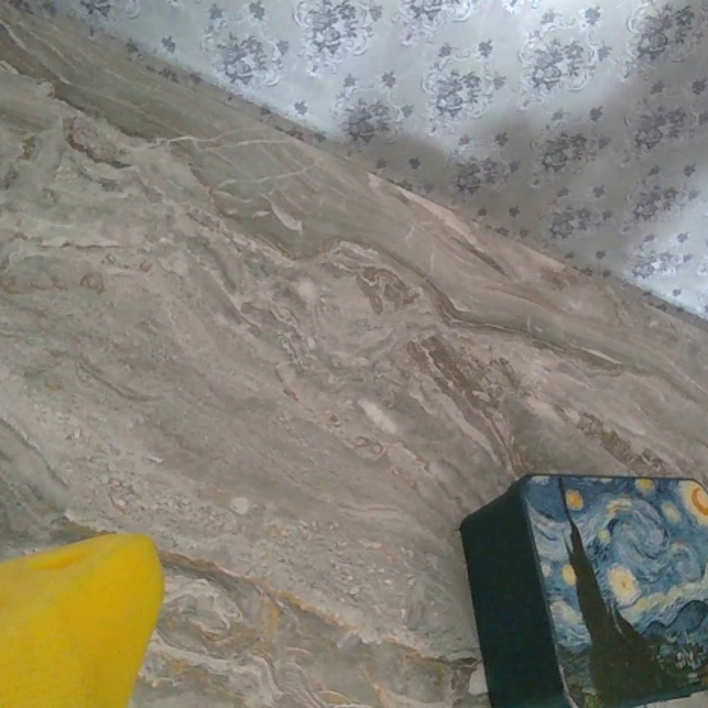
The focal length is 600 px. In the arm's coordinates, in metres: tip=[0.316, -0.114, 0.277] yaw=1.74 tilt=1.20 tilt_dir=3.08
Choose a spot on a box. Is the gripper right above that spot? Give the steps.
Box: pixel (634, 587)
Going straight down, the gripper lands: below the image
Offset right in the image ≈ 0.230 m
Offset up in the image ≈ 0.081 m
Image right, in the arm's axes = (cos(yaw), sin(yaw)) = (cos(1.74), sin(1.74)) = (-0.168, 0.986)
Image up, in the arm's axes = (-sin(yaw), cos(yaw)) = (-0.986, -0.168)
Move = offset right × image right + offset up × image up = 0.230 × (-0.168, 0.986) + 0.081 × (-0.986, -0.168) = (-0.119, 0.213) m
New position = tip + move = (0.316, -0.114) + (-0.119, 0.213) = (0.197, 0.099) m
Distance to move = √((-0.119)² + 0.213²) = 0.244 m
Lined up (within 0.02 m)? 0.244 ≥ 0.02, so no
